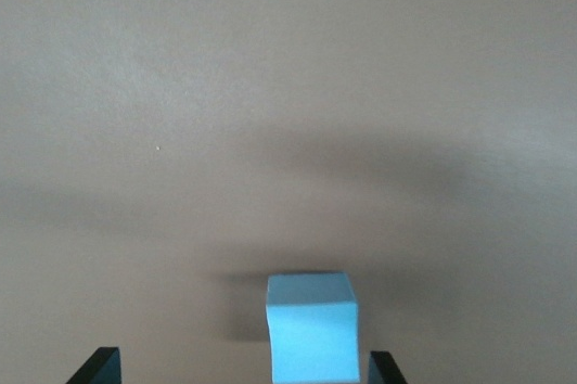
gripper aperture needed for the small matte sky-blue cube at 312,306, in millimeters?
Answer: About 60 millimeters.
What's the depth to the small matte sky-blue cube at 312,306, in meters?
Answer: About 0.281 meters.
